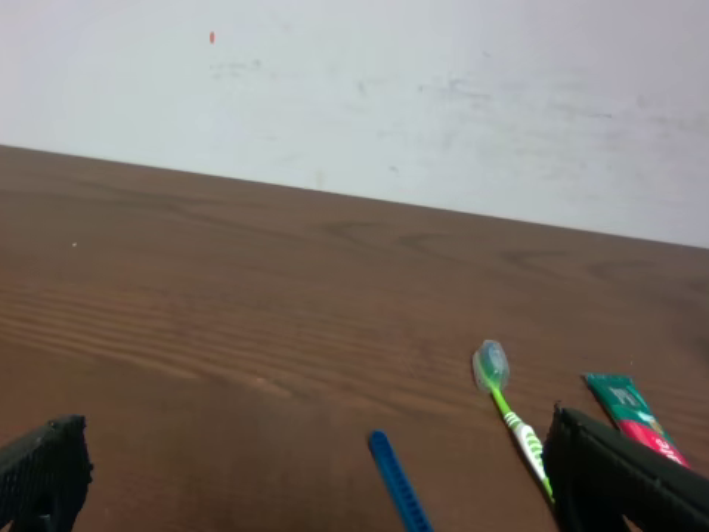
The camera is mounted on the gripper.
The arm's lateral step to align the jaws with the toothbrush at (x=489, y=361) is 5.1 in right.
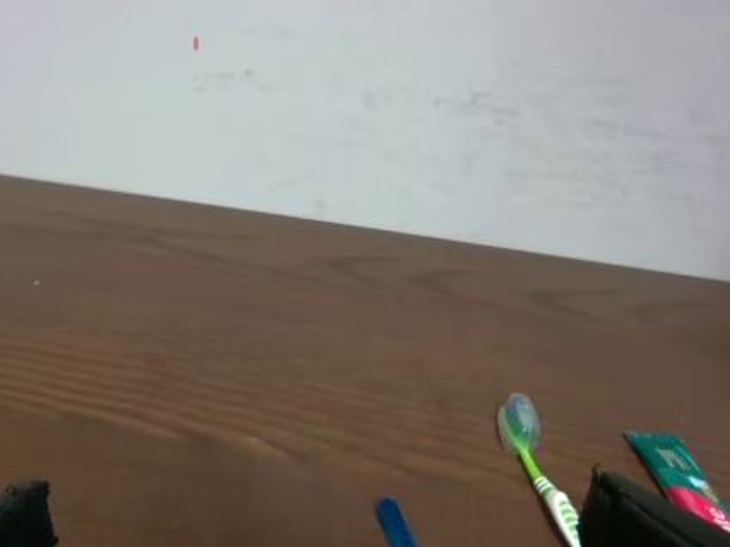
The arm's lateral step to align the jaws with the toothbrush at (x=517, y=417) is 5.1 in right.
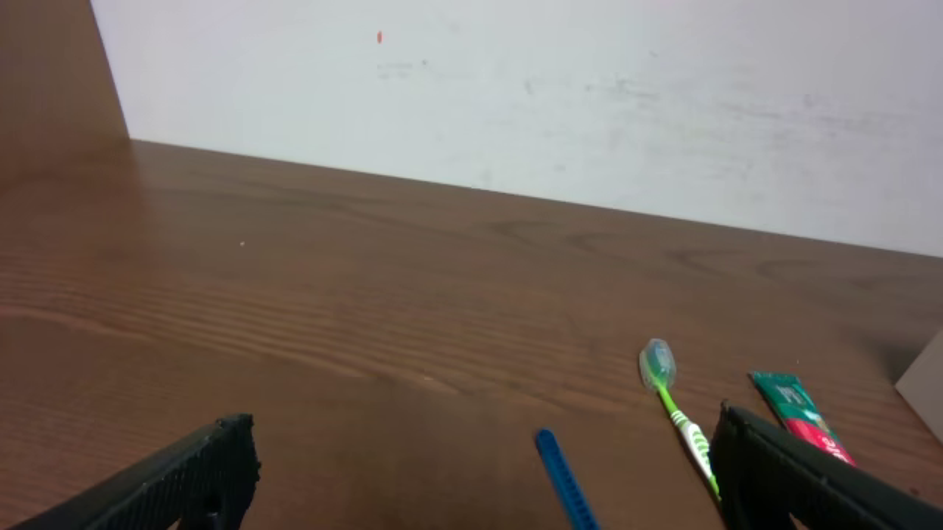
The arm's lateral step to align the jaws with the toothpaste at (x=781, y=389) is 8.7 in right.
